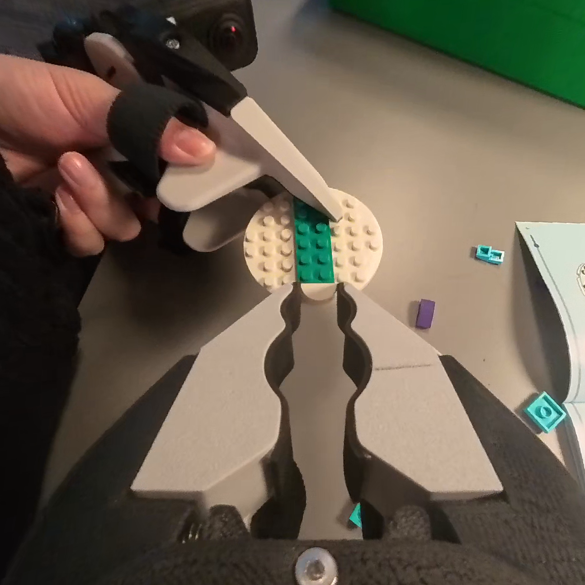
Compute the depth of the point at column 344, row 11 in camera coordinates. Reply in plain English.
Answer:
I'd estimate 32.0 cm.
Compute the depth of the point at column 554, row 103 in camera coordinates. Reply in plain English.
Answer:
I'd estimate 28.0 cm.
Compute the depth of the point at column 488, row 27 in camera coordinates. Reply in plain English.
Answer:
I'd estimate 26.9 cm.
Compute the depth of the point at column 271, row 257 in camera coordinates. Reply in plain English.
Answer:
I'd estimate 16.8 cm.
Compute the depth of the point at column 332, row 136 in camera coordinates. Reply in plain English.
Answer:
I'd estimate 26.9 cm.
